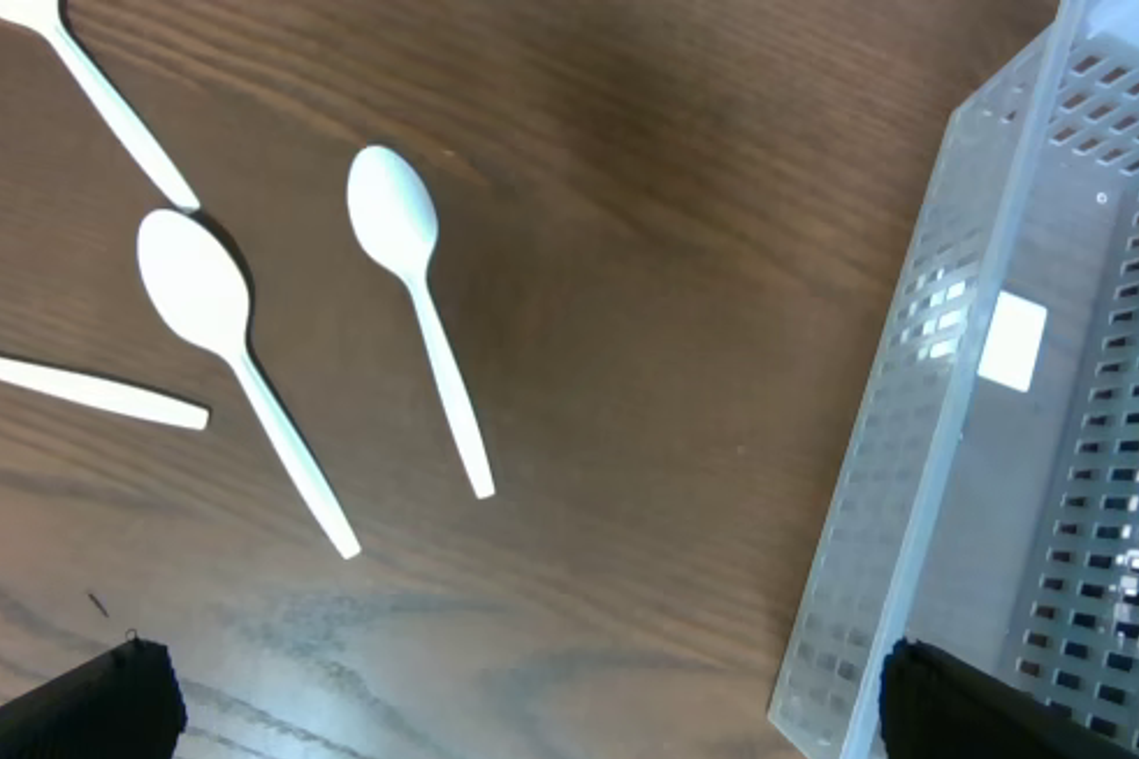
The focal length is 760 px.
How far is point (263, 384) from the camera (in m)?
0.33
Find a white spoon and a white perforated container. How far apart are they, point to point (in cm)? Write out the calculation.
White spoon: at (193, 277), depth ~ 32.8 cm
White perforated container: at (1038, 544), depth ~ 35.9 cm
Gap in the image plane ~ 41.0 cm
Depth gap = 35.9 - 32.8 = 3.1 cm
Distance = sqrt(gap in the image plane**2 + depth gap**2) = sqrt(41.0**2 + 3.1**2) = 41.1 cm
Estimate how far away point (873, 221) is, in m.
0.37
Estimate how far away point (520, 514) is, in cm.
33.9
